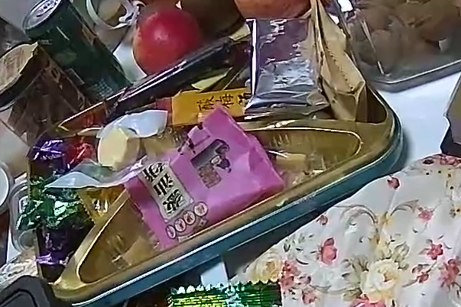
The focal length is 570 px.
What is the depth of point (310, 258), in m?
0.387
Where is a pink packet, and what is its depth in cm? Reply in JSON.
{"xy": [219, 172], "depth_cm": 40.4}
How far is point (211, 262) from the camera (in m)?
0.417
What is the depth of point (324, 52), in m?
0.415
